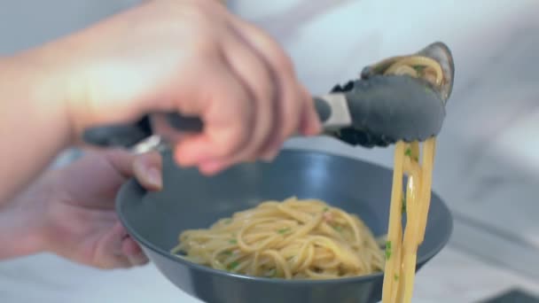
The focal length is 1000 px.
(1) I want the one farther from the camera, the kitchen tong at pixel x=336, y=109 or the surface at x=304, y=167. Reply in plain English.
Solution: Between the surface at x=304, y=167 and the kitchen tong at pixel x=336, y=109, the one that lies farther from the camera is the surface at x=304, y=167.
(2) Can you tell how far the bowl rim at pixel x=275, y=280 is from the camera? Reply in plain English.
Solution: The camera sees the bowl rim at pixel x=275, y=280 at a depth of 62.0 centimetres.
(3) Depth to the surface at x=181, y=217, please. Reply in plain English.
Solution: Relative to the camera, the surface at x=181, y=217 sits at a depth of 81.3 centimetres.
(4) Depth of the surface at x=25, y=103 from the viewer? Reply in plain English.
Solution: Seen from the camera, the surface at x=25, y=103 lies at a depth of 48.3 centimetres.
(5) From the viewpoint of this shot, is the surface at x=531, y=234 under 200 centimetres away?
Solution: Yes
